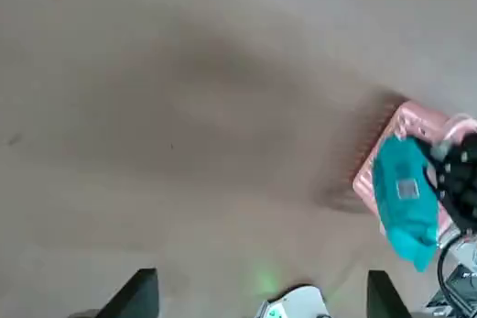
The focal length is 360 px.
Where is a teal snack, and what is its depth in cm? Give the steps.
Location: (405, 196)
Opposite edges: (378, 210), (435, 196)
Size in the image = sqrt((435 - 378)**2 + (210 - 196)**2) = 59 px
True size ~ 6.5 cm
Depth = focal length * true size / size in the image = 360 * 6.5 / 59 = 39.7 cm
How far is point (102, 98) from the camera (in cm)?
49.0
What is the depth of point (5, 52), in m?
0.418
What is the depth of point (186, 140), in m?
0.577
